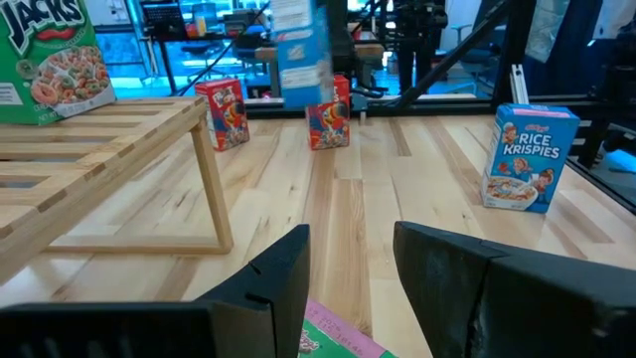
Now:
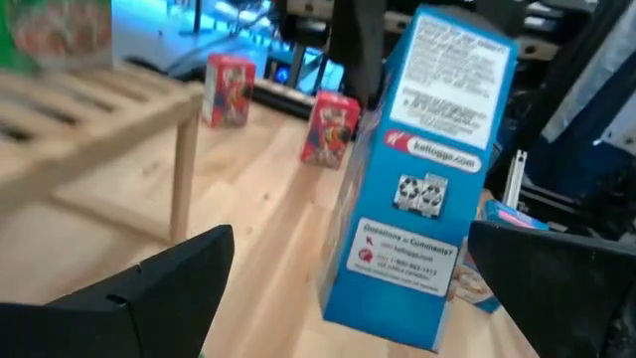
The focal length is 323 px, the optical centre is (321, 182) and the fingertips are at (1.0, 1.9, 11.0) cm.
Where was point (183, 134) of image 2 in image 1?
[199, 139]
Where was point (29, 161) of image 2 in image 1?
[83, 168]
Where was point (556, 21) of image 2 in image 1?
out of view
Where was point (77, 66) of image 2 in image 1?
[88, 107]
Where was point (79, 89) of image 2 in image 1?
[97, 121]
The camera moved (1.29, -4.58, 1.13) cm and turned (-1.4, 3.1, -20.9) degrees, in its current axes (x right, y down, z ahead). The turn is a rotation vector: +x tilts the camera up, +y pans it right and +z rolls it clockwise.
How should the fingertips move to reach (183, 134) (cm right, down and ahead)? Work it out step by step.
Same point in image 1: (199, 139)
Lens distortion: small
Without the rotation = (199, 139) rotated by (1.4, -3.1, 20.9) degrees = (204, 85)
Parallax in y = 85 - 134 = -49 px
Pixels from centre = 85 - 182 = -97 px
Depth = (focal length * move down - pixels from centre * move ahead) / parallax = (323 * (-4.58) - (-97) * 1.13) / (-49) = (-1479.34 - (-109.61)) / (-49) = -1369.73 / (-49) = 28.0 cm
Right of the camera = (x - centre x) * depth / focal length = (183 - 321) * 28.0 / 323 = -12.0 cm
Down from the camera = (y - centre y) * depth / focal length = (134 - 182) * 28.0 / 323 = -4.2 cm
From the fingertips = (right, down, depth) - fingertips = (-12.0, -4.2, 28.0) - (1.0, 1.9, 11.0) = (-13.0, -6.1, 17.0) cm
Between the fingers? no
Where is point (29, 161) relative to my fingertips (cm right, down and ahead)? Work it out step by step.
Same point in image 1: (83, 168)
Lens distortion: small
Without the rotation = (83, 168) rotated by (1.4, -3.1, 20.9) degrees = (77, 68)
Parallax in y = 68 - 161 = -93 px
Pixels from centre = 68 - 182 = -114 px
Depth = (focal length * move down - pixels from centre * move ahead) / parallax = (323 * (-4.58) - (-114) * 1.13) / (-93) = (-1479.34 - (-128.82)) / (-93) = -1350.52 / (-93) = 14.5 cm
Right of the camera ≈ -13.3 cm
Down from the camera ≈ -0.9 cm
From the fingertips = (right, down, depth) - fingertips = (-13.3, -0.9, 14.5) - (1.0, 1.9, 11.0) = (-14.3, -2.8, 3.5) cm
Between the fingers? no
